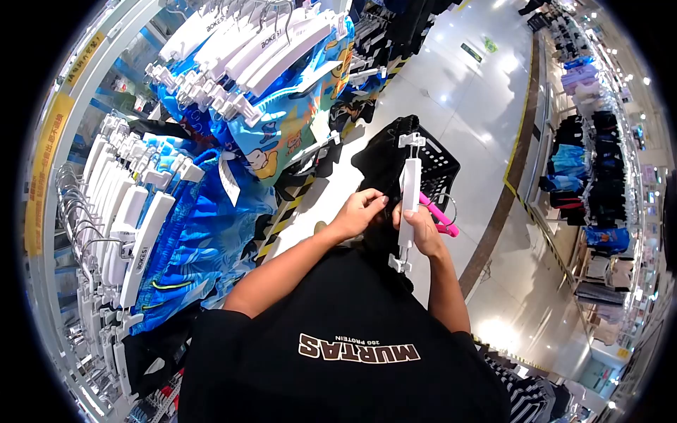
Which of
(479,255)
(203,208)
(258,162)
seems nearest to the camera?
(203,208)

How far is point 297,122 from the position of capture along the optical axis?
1.156 ft

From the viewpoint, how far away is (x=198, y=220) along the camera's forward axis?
0.29 metres

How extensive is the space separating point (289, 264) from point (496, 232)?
214.9cm

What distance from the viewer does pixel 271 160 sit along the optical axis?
14.44 inches

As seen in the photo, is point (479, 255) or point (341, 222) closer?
point (341, 222)

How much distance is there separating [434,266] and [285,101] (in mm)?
395

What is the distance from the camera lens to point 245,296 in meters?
0.34

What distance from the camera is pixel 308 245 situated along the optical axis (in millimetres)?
378

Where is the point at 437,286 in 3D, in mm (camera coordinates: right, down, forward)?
(171, 123, 400)

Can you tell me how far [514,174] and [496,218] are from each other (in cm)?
63.5

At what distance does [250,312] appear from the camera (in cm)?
30.8

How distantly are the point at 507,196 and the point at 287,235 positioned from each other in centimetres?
222.9

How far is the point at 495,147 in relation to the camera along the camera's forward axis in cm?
182.0

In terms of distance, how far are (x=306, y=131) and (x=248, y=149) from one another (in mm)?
171

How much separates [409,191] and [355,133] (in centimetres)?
136.7

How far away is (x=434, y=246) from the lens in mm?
361

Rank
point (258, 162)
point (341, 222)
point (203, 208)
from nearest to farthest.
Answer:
point (203, 208), point (258, 162), point (341, 222)

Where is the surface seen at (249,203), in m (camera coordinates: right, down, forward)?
(-0.228, -0.049, 0.438)

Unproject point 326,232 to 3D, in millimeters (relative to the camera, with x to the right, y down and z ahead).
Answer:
(-45, 12, 380)

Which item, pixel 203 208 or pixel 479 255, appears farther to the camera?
pixel 479 255

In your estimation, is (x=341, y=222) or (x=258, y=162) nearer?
(x=258, y=162)

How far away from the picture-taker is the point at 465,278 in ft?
5.88
